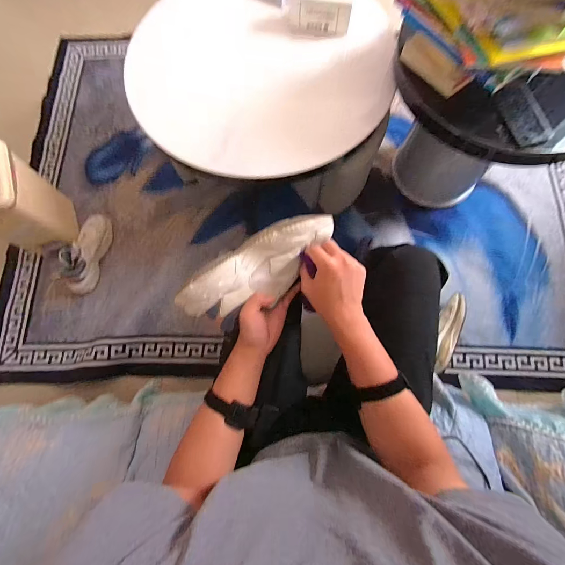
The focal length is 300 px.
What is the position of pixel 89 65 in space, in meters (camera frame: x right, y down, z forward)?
(-0.925, -1.038, 1.442)

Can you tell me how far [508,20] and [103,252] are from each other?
1.28 metres

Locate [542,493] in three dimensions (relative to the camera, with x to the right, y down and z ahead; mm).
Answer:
(485, 394, 562)

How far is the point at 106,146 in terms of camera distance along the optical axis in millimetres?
1314

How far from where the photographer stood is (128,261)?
1.14 meters

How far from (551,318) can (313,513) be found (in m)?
1.18

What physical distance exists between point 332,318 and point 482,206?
1.05 meters

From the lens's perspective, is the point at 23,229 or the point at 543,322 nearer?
the point at 23,229

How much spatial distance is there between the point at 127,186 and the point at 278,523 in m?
1.30

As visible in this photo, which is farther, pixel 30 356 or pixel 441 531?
pixel 30 356

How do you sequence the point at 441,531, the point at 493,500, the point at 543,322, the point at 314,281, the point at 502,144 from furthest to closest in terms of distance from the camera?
the point at 543,322 > the point at 502,144 > the point at 314,281 > the point at 493,500 > the point at 441,531

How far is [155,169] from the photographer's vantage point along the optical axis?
1.25 meters

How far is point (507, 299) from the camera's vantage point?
1.08 meters

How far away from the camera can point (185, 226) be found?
120.0 centimetres

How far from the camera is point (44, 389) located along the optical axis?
101.9 centimetres

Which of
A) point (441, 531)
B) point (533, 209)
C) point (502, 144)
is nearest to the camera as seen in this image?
point (441, 531)

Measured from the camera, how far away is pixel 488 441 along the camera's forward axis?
2.030 feet

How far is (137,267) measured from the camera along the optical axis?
1089mm

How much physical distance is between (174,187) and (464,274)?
3.845 feet

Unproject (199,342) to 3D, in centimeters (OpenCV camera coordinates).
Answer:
(-29.4, 21.2, 106.7)

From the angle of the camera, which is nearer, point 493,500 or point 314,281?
point 493,500

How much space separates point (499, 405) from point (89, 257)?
4.258 ft

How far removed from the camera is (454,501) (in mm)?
310
